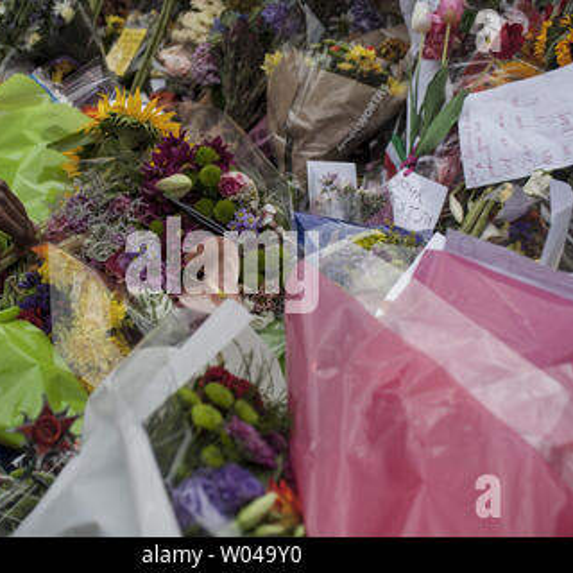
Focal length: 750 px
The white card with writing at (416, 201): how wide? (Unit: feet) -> 0.3 feet
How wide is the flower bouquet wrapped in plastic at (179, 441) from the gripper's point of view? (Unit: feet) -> 0.8 feet
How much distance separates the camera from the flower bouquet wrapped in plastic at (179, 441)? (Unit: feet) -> 2.7 feet
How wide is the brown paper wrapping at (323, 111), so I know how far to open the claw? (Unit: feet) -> 0.9 feet
